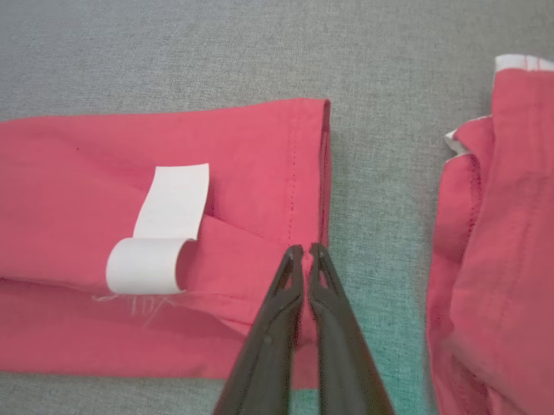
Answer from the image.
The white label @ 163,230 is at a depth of 11 cm.
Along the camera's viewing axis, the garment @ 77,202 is 13 cm out.
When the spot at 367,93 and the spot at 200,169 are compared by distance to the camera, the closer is the spot at 200,169.
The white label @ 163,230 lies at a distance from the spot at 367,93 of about 12 cm.
